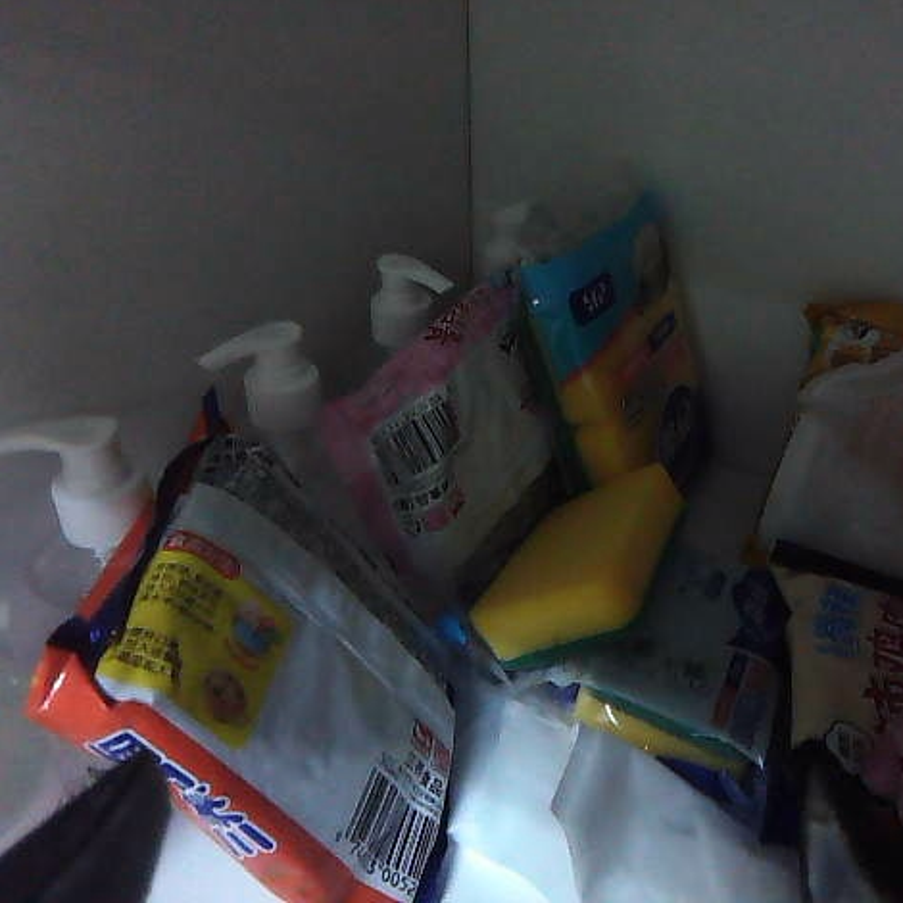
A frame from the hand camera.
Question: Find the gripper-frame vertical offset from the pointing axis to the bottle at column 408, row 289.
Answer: 0.076 meters down

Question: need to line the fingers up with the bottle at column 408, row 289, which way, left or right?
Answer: left

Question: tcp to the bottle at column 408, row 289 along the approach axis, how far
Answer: 0.330 meters

